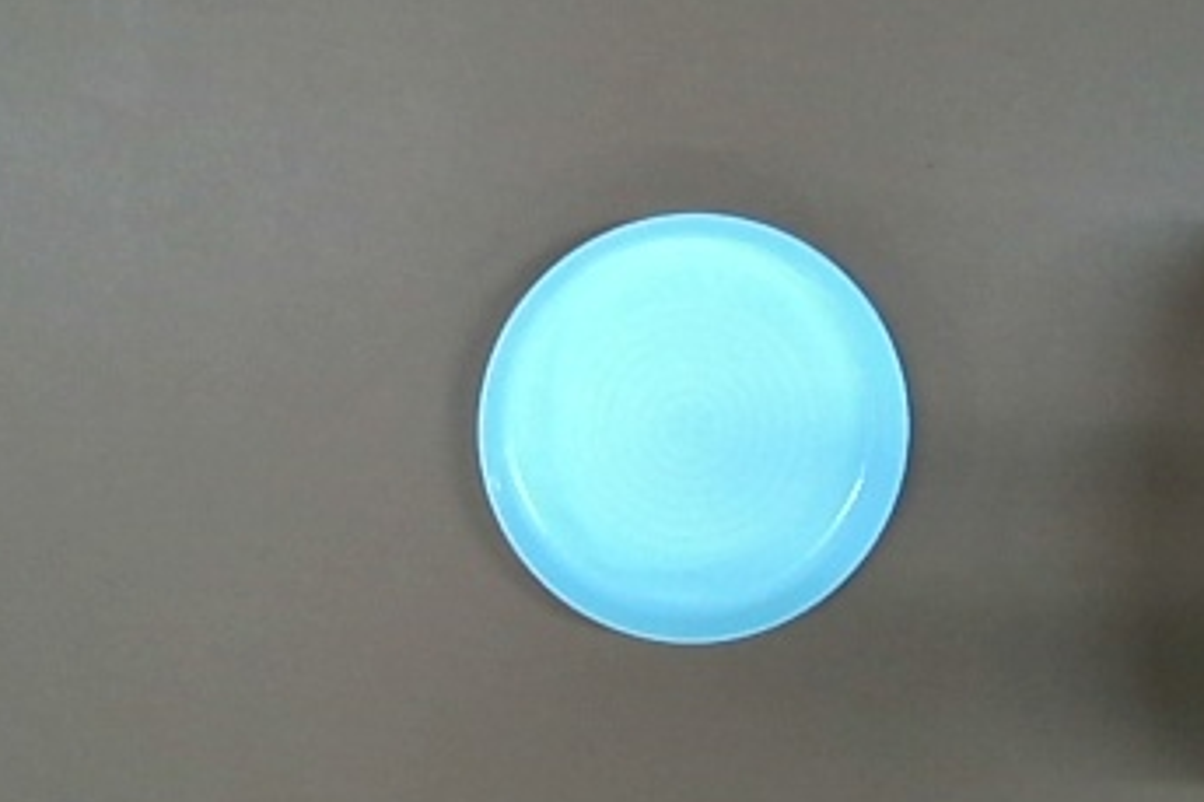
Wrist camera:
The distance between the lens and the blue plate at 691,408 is 59.9 centimetres.
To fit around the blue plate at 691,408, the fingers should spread 18.5 centimetres.
